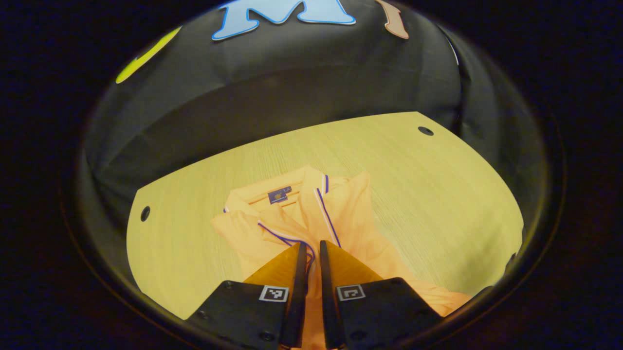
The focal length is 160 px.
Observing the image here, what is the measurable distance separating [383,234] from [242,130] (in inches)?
16.36

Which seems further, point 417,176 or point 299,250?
point 417,176

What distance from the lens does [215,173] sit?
33.3cm

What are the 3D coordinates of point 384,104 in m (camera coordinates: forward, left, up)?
(0.414, -0.237, 0.270)

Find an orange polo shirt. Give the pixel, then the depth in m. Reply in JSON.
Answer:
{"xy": [351, 218], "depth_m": 0.198}

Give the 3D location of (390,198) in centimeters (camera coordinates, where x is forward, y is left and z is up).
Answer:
(23.2, -13.1, -3.9)

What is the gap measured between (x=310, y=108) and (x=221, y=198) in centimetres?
33.3

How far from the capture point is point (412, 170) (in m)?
0.267

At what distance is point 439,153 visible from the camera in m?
0.292

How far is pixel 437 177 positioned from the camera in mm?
246

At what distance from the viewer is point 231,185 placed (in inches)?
11.90

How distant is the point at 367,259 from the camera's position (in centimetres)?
16.1

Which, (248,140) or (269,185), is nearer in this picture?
(269,185)

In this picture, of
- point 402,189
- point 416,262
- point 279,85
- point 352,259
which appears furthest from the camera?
point 279,85

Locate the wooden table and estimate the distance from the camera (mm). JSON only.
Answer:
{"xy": [413, 170], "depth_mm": 267}

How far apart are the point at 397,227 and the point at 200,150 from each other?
1.674 ft

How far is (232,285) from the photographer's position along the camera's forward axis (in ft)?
0.199

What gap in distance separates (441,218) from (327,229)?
19.8cm

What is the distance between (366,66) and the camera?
0.310 meters
